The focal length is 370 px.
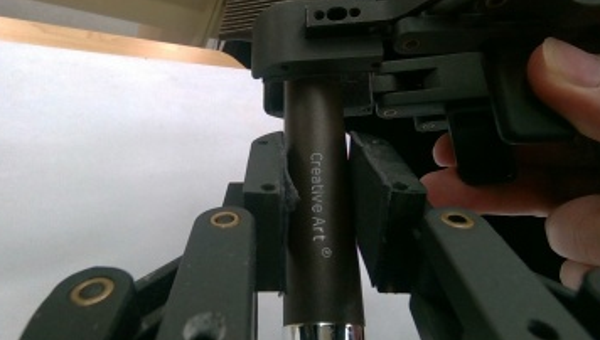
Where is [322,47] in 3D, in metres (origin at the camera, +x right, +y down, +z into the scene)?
(0.006, -0.031, 0.093)

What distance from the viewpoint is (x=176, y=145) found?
0.272 metres

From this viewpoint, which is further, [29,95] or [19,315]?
[29,95]

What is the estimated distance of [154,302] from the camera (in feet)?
0.218

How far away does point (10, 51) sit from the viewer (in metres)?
0.268

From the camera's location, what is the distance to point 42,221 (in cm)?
17.0

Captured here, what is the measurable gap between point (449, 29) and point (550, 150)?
69mm

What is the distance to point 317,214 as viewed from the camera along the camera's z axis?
9.0cm

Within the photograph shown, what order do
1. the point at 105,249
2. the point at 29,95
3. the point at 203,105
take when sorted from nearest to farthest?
the point at 105,249
the point at 29,95
the point at 203,105

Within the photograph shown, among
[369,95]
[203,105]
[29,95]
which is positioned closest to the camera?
[369,95]

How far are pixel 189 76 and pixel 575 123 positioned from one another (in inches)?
13.85

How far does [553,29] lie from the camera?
9.7 centimetres

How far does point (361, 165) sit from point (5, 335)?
141 mm

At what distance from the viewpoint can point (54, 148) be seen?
21.0 centimetres

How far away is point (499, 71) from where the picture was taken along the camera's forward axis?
10.5cm

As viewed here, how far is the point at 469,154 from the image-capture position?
5.39 inches

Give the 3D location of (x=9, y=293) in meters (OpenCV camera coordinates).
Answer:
(-0.115, 0.049, 0.138)

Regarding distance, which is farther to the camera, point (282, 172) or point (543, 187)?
point (543, 187)

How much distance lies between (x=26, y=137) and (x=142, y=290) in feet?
0.657

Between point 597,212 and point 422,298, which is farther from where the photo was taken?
point 597,212

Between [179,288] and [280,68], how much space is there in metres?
0.064

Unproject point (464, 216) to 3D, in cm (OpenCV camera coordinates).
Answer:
(3.3, 0.9, 7.5)
